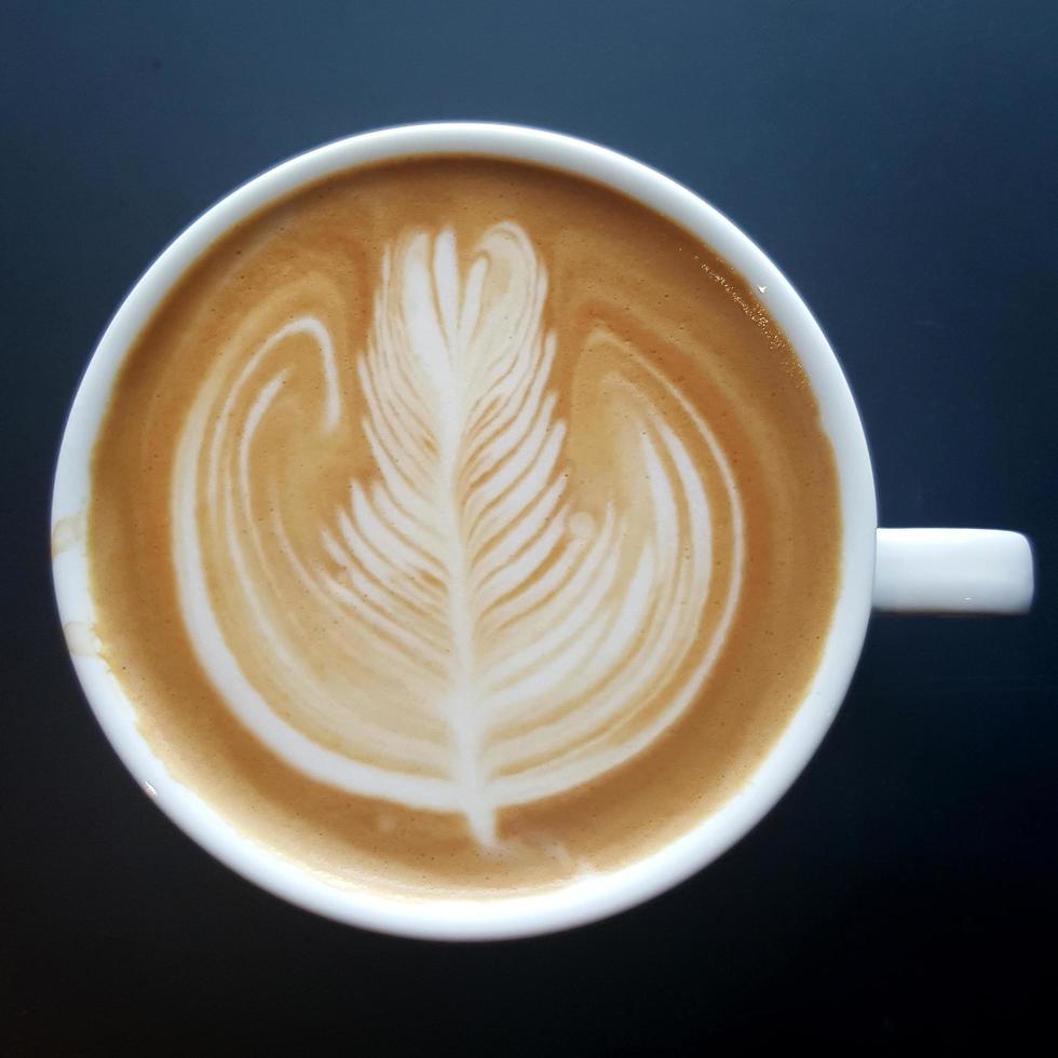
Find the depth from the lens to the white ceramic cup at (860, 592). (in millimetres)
185 mm.
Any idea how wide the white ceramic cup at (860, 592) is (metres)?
0.098 m.
